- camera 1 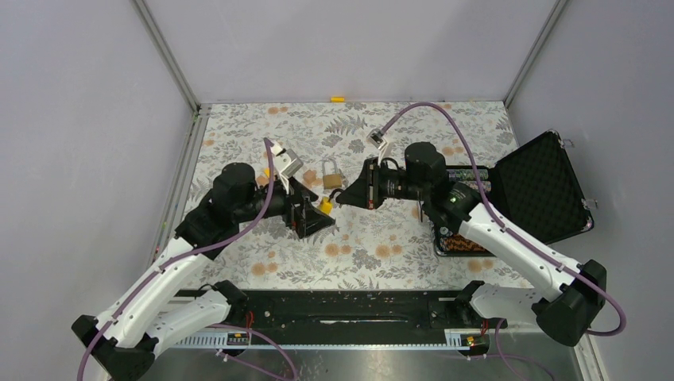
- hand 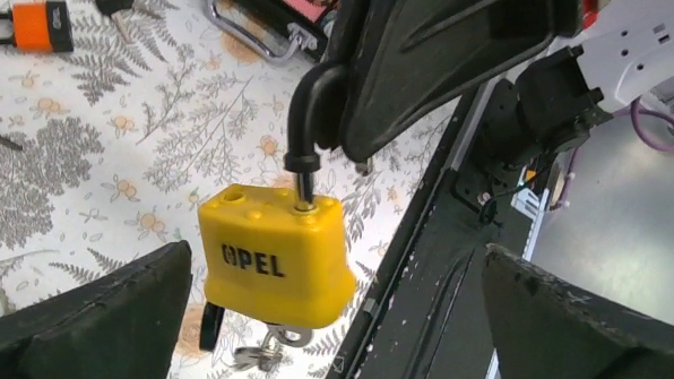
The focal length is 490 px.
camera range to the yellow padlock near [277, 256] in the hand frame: 141 mm.
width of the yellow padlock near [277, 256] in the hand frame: 47 mm.
